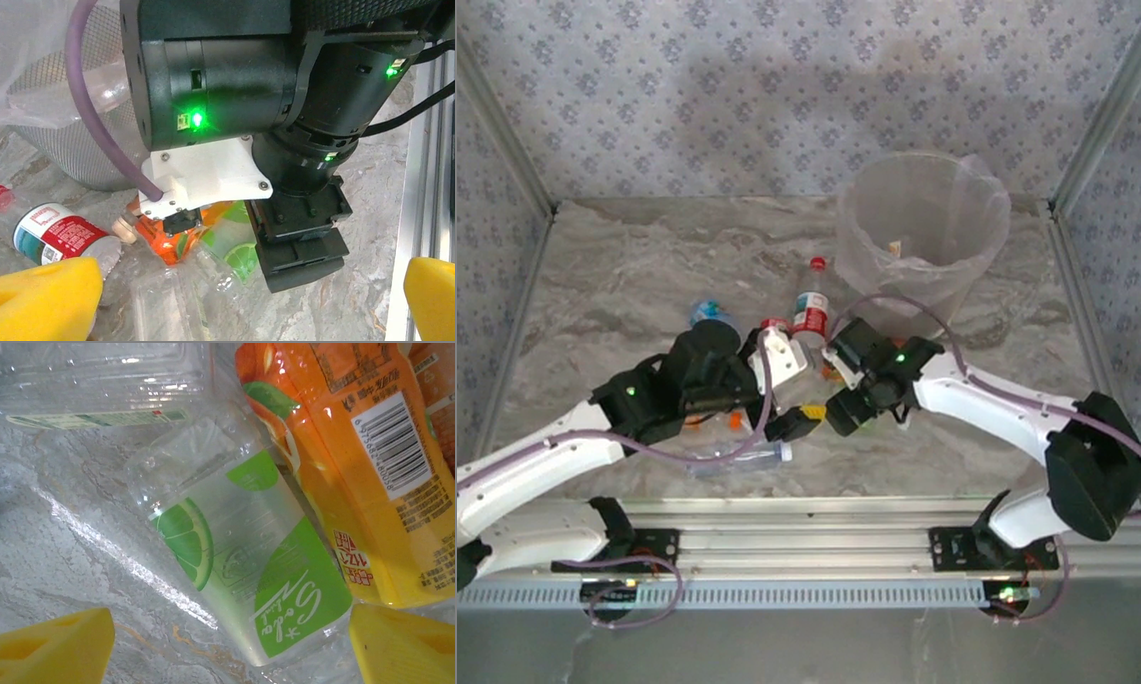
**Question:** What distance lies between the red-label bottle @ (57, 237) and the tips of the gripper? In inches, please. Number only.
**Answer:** 11.4

